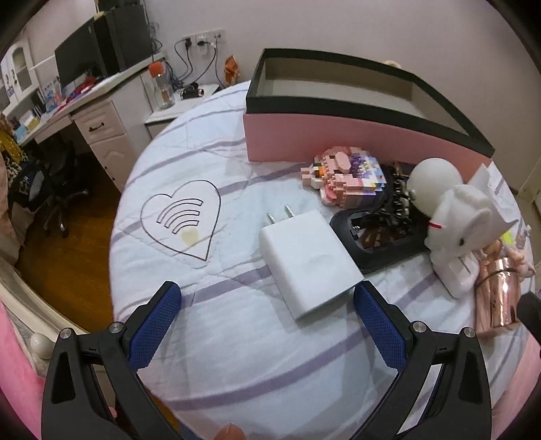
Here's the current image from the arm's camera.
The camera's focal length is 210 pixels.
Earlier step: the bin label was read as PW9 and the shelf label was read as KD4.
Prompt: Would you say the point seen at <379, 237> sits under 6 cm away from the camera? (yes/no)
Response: No.

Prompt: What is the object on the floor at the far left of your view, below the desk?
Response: It is a dark office chair.

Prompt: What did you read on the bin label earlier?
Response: The bin label was read as PW9.

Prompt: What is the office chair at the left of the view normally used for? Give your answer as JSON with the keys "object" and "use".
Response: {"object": "office chair", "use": "sitting on, usually at a desk"}

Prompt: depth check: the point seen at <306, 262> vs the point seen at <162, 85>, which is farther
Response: The point seen at <162, 85>.

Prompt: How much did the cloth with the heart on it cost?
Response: Can't tell from the photo.

